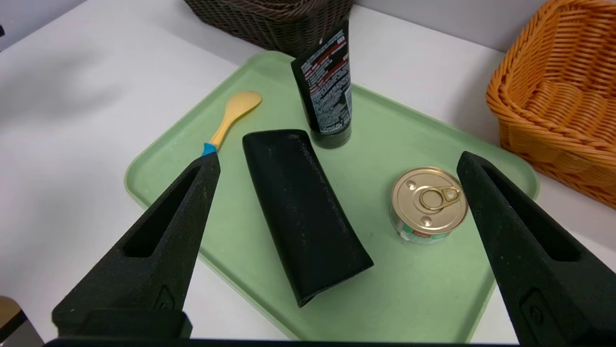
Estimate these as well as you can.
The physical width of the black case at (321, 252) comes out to 6.8cm.
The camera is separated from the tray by 26.8cm.
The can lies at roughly 27.3cm from the camera.
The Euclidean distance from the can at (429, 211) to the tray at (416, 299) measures 7.7cm.
